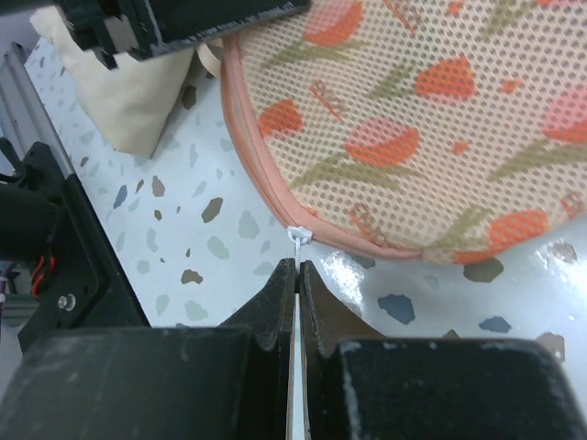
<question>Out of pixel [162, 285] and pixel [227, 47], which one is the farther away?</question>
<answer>pixel [162, 285]</answer>
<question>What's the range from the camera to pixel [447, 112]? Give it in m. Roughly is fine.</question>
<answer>0.14</answer>
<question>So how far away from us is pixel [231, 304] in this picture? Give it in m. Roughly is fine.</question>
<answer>0.22</answer>
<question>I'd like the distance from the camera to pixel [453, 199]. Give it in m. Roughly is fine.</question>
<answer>0.13</answer>
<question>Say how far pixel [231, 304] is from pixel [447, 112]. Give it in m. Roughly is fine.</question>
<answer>0.16</answer>
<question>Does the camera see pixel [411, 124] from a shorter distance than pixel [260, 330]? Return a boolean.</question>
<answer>false</answer>
